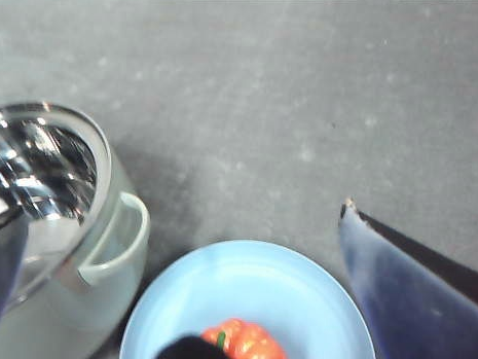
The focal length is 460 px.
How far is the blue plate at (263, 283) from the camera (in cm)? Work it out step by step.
Actual size ≈ 18.4 cm
Edges: (136, 308), (356, 308)
Apparent size = 356 − 136 = 220 px
Depth = focal length × actual size / apparent size = 460 × 18.4 / 220 = 38.5 cm
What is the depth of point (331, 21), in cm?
69.2
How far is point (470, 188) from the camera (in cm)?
45.2
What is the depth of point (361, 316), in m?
0.37
